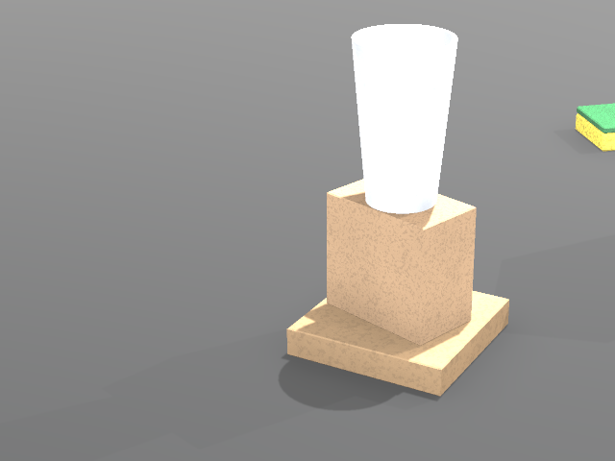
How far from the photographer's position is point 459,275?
0.874m

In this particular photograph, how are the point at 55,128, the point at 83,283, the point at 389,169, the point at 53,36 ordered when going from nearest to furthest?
1. the point at 389,169
2. the point at 83,283
3. the point at 55,128
4. the point at 53,36

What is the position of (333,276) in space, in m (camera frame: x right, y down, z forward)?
(0.018, 0.031, 0.909)

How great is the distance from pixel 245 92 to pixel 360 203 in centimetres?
57.9

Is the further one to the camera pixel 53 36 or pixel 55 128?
pixel 53 36

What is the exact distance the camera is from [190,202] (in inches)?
45.18

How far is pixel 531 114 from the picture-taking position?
53.27 inches

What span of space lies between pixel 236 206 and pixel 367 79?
0.339m

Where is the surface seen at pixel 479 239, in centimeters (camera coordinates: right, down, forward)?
(13.7, 0.7, 107.1)

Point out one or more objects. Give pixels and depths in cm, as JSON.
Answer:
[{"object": "cup", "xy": [403, 111], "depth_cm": 82.1}]

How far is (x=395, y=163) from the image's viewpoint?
83.8 cm

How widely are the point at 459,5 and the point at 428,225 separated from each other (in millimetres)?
981

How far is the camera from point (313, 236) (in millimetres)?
1078

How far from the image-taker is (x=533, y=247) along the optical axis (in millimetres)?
1056

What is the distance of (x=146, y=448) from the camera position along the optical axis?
0.795 metres

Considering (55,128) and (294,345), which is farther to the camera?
(55,128)

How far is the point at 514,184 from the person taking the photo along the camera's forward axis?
1.178m

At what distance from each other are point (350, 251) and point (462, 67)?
0.663 meters
